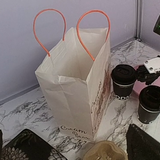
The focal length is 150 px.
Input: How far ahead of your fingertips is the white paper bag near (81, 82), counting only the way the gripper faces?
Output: ~14.7 cm
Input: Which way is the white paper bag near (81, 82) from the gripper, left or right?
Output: Right
